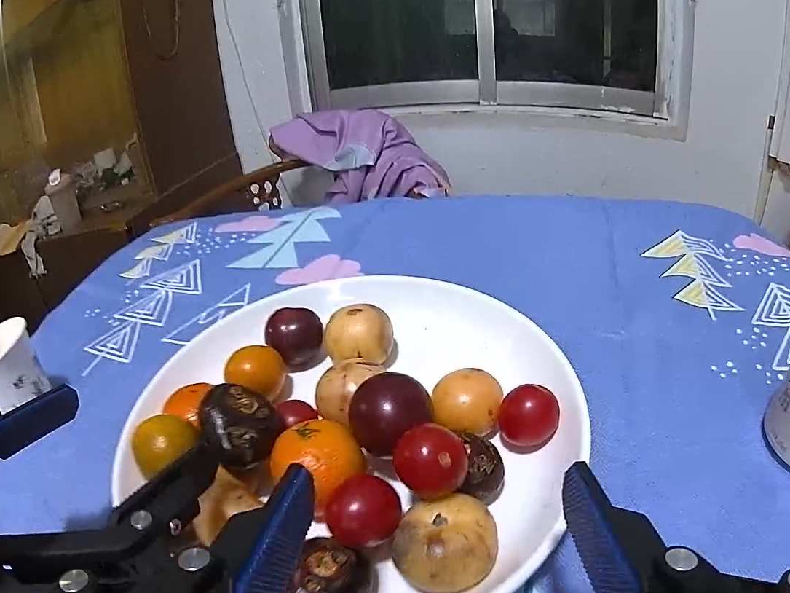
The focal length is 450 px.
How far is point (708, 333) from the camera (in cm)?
30.3
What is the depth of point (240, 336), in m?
0.292
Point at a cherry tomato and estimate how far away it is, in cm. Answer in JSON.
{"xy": [362, 513], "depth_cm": 16.5}
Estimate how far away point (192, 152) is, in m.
1.056
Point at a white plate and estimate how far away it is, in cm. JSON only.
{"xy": [447, 326], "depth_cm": 29.7}
